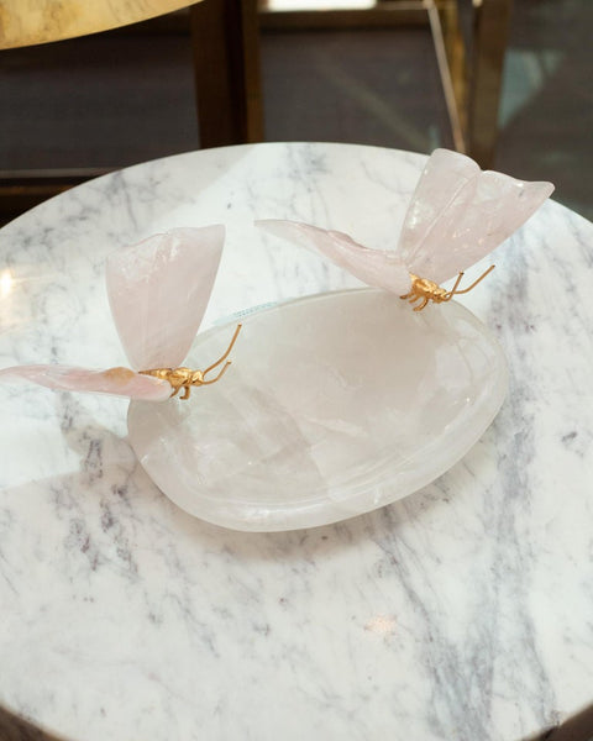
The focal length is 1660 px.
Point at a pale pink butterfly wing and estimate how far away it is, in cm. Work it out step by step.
Position in the image: (345, 253)
Endpoints: (256, 221), (409, 282)
Size in the image = √((409 - 256)² + (282 - 221)²) = 165 px
Physical size ≈ 11.1 cm
Depth = focal length × physical size / size in the image = 1660 × 11.1 / 165 = 111.7 cm
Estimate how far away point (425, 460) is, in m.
1.082
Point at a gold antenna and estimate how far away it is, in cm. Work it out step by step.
Position in the image: (221, 361)
Endpoints: (206, 384), (242, 325)
Size in the image = √((242 - 206)² + (384 - 325)²) = 69 px
Physical size ≈ 4.7 cm
Depth = focal length × physical size / size in the image = 1660 × 4.7 / 69 = 113.1 cm
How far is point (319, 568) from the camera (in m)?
1.047
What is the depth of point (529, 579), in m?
1.040
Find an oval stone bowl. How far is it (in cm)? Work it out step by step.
Position in the image: (321, 411)
Endpoints: (143, 467), (503, 356)
Size in the image = √((503 - 143)² + (467 - 356)²) = 377 px
Physical size ≈ 25.1 cm
Depth = focal length × physical size / size in the image = 1660 × 25.1 / 377 = 110.5 cm
